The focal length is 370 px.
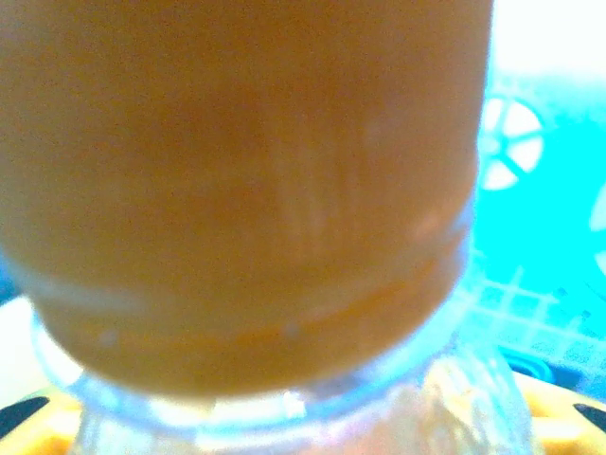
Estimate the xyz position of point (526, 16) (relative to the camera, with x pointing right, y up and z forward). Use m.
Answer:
(0.191, 0.179, 0.310)

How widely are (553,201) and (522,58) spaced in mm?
144

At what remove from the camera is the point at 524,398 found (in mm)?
67

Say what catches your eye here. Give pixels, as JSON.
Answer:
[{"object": "blurred orange band", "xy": [247, 190]}]

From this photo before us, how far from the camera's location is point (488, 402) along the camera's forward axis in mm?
72

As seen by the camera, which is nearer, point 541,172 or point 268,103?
point 268,103

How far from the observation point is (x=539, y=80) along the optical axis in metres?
0.333

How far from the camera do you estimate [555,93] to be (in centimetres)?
33.4

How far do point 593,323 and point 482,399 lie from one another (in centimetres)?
43.6

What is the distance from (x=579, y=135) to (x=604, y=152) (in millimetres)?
29

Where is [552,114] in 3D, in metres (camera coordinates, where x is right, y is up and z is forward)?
(0.235, 0.106, 0.343)

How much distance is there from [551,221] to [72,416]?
17.10 inches

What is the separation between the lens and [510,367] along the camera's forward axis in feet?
1.431

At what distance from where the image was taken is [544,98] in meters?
0.338

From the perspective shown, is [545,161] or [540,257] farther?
[540,257]

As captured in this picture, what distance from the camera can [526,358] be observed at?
16.86 inches

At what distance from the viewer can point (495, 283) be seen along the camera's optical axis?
0.410 metres

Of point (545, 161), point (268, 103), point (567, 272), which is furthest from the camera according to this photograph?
point (567, 272)
